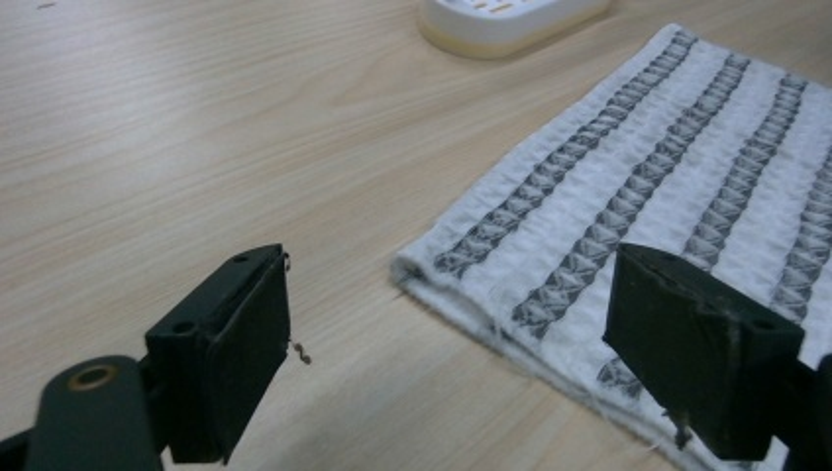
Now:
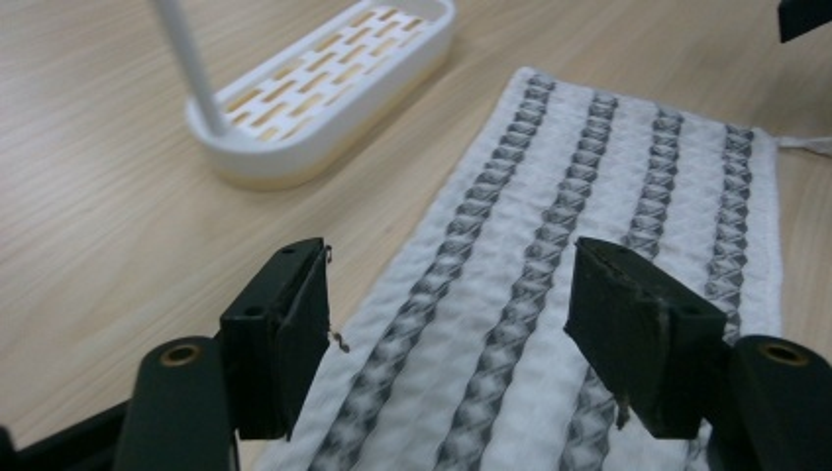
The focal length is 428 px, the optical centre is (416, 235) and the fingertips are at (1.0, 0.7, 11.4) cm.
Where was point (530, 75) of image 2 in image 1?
[677, 29]
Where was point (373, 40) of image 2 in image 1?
out of view
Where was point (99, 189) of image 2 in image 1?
[343, 29]
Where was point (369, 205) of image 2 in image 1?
[542, 82]
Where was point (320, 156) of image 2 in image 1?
[512, 40]
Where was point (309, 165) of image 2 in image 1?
[503, 43]
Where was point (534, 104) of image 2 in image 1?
[679, 49]
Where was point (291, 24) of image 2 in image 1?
out of view
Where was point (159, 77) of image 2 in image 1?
out of view
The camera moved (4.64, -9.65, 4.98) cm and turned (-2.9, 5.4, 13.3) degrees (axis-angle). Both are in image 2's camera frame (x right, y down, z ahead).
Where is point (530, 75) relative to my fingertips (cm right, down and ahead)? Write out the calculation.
Match in image 1: (677, 29)
Lens distortion: small
Without the rotation = (677, 29) rotated by (2.9, -5.4, -13.3) degrees = (577, -38)
Disparity in y = -38 - 75 = -113 px
Pixels from centre = -38 - 235 = -273 px
Depth = (focal length * move down - pixels from centre * move ahead) / disparity = (428 * (-9.65) - (-273) * 4.98) / (-113) = (-4130.2 - (-1359.54)) / (-113) = -2770.66 / (-113) = 24.5 cm
Right of the camera ≈ 6.6 cm
Down from the camera ≈ -9.3 cm
From the fingertips = (right, down, depth) - fingertips = (6.6, -9.3, 24.5) - (1.0, 0.7, 11.4) = (5.6, -10.0, 13.1) cm
Would the fingertips close on that exact spot? no
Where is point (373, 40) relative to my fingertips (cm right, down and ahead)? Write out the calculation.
Match in image 1: out of view, so can't triangulate
Depth by eye ≈ 24.2 cm
Right of the camera = (x - centre x) * depth / focal length = (373 - 416) * 24.2 / 428 = -2.4 cm
Down from the camera = (y - centre y) * depth / focal length = (40 - 235) * 24.2 / 428 = -11.0 cm
From the fingertips = (right, down, depth) - fingertips = (-2.4, -11.0, 24.2) - (1.0, 0.7, 11.4) = (-3.4, -11.7, 12.8) cm
Would the fingertips close on that exact spot? no
